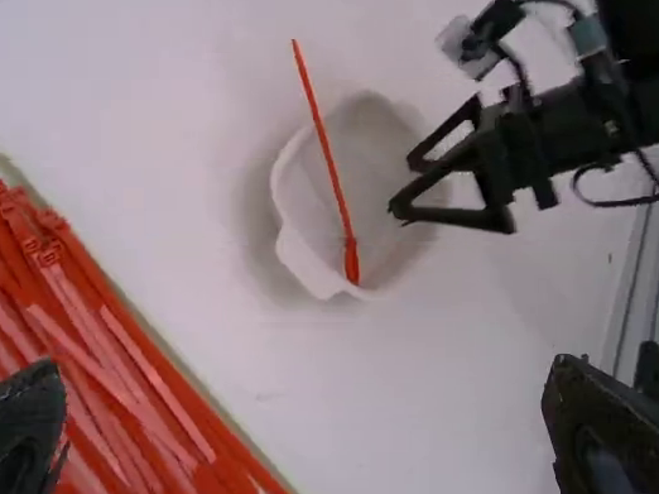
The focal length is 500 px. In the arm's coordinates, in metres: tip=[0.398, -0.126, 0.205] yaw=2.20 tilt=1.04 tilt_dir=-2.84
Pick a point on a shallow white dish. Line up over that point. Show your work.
Shallow white dish: at (283, 215)
Spot straight below the gripper: (111, 441)
Error right in the image ≈ 0.087 m
Error up in the image ≈ 0.147 m
Image right, in the arm's axes = (cos(yaw), sin(yaw)) = (cos(2.20), sin(2.20)) = (-0.589, 0.808)
Image up, in the arm's axes = (-sin(yaw), cos(yaw)) = (-0.808, -0.589)
Move = error right × image right + error up × image up = 0.087 × (-0.589, 0.808) + 0.147 × (-0.808, -0.589) = (-0.170, -0.016) m
Target = tip + move = (0.398, -0.126) + (-0.170, -0.016) = (0.228, -0.142) m
Length of the move = √((-0.170)² + (-0.016)²) = 0.171 m
Already lined up (within 0.02 m)? 0.171 ≥ 0.02, so no
